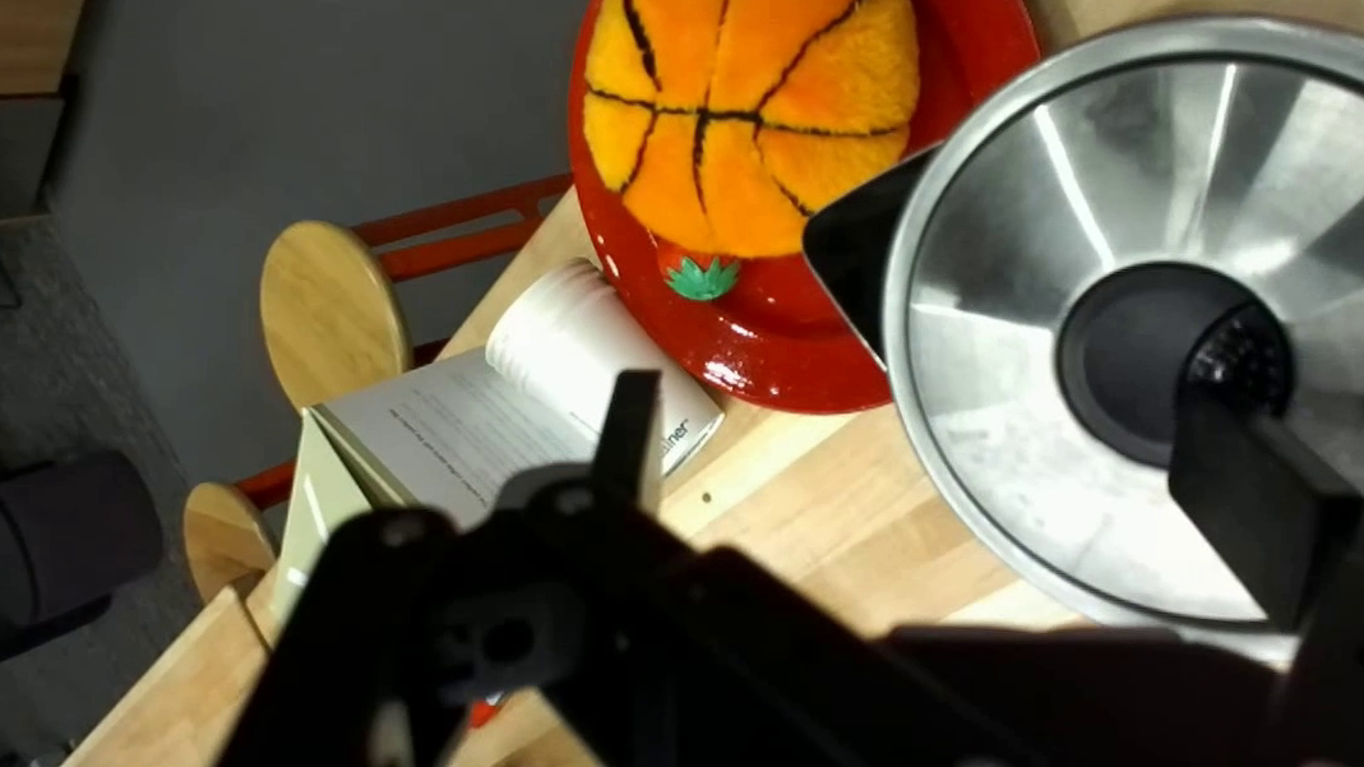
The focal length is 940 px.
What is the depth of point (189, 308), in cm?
308.5
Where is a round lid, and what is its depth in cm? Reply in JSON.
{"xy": [1177, 184], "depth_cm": 16.7}
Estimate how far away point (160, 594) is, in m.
3.578
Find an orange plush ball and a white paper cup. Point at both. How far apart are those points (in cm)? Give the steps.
Orange plush ball: at (752, 63), depth: about 34.7 cm
White paper cup: at (570, 337), depth: about 48.4 cm
Gap across the image: about 14.1 cm
Depth gap = 48.4 - 34.7 = 13.7 cm
Straight-line distance = sqrt(gap across the image^2 + depth gap^2) = sqrt(14.1^2 + 13.7^2) = 19.7 cm
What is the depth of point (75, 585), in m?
3.339
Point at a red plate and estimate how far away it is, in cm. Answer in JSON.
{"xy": [763, 341], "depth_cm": 47.8}
